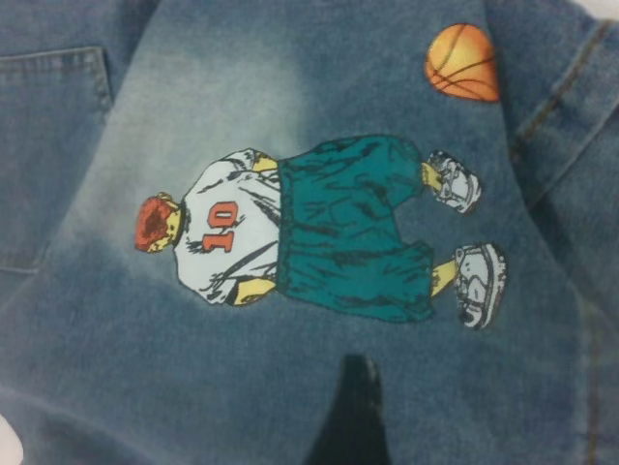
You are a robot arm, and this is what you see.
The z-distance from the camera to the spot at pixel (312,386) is 204 mm.
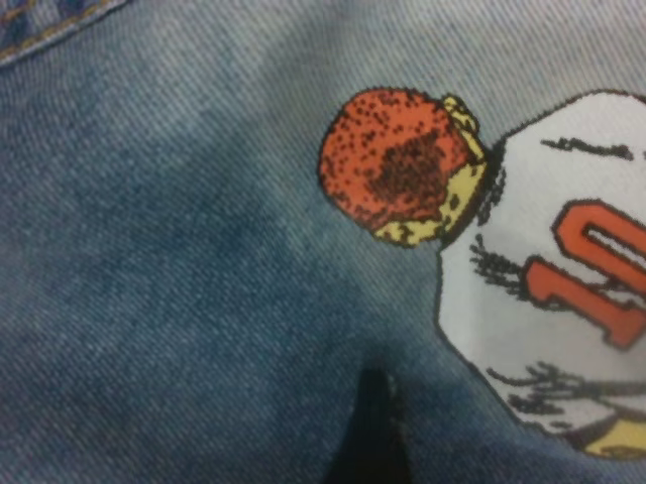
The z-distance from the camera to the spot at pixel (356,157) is 102 mm.
